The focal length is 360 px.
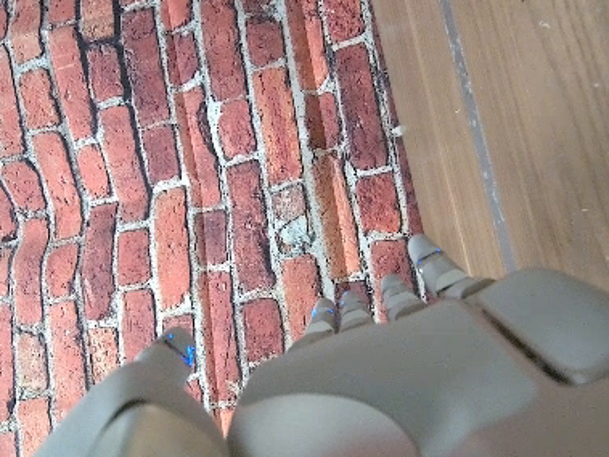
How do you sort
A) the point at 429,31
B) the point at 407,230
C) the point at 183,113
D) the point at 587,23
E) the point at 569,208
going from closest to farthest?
the point at 587,23, the point at 569,208, the point at 429,31, the point at 407,230, the point at 183,113

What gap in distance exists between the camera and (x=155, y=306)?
571 millimetres

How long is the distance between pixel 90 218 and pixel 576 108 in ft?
2.24

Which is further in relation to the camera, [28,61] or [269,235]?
[28,61]

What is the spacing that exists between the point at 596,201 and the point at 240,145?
496 millimetres

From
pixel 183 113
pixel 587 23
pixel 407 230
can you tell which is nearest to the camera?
pixel 587 23

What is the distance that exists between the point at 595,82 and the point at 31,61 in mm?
794

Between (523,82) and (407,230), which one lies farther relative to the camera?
(407,230)

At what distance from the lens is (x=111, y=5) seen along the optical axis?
62.4 cm

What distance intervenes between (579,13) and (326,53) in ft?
1.55

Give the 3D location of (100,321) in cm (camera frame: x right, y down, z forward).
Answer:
(-33.4, 13.9, 58.2)

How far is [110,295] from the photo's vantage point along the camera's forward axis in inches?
23.05

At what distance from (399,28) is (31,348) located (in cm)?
72.4

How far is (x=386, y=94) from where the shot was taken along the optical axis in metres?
0.56

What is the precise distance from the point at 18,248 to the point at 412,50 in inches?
28.04

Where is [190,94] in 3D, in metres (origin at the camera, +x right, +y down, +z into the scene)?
(-0.191, -0.205, 0.599)

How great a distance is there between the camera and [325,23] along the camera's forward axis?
58.3 centimetres

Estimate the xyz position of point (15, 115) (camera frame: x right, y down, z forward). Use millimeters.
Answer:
(-511, -183, 633)

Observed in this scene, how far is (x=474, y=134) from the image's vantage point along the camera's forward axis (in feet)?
0.91

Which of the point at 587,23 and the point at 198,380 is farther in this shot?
the point at 198,380

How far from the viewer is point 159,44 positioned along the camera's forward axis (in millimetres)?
609

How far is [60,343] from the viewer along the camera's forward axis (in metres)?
0.59

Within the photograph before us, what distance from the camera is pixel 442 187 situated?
38.8cm
